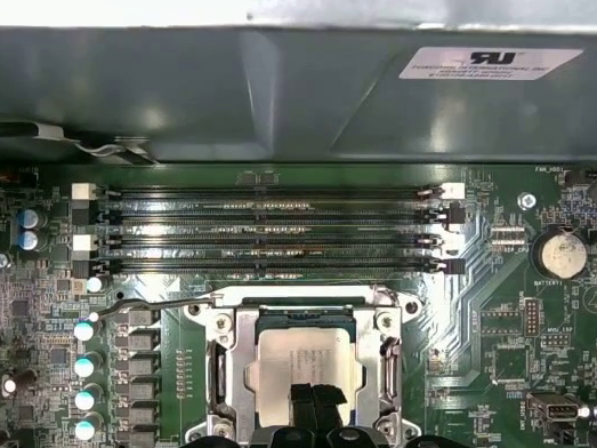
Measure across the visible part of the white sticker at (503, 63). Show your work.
Physical size ≈ 3.0 cm
Edge pixels: (409, 62), (560, 65)
Size in pixels = sqrt((560 - 409)^2 + (65 - 62)^2) = 151 px
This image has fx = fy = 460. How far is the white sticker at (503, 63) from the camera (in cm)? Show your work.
Depth = focal length * physical size / size in pixels = 460 * 3.0 / 151 = 9.1 cm
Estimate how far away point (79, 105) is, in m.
0.125
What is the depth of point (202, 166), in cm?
19.4
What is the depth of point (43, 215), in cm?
19.2
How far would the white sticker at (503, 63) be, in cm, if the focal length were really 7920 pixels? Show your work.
Depth = focal length * physical size / size in pixels = 7920 * 3.0 / 151 = 157.4 cm
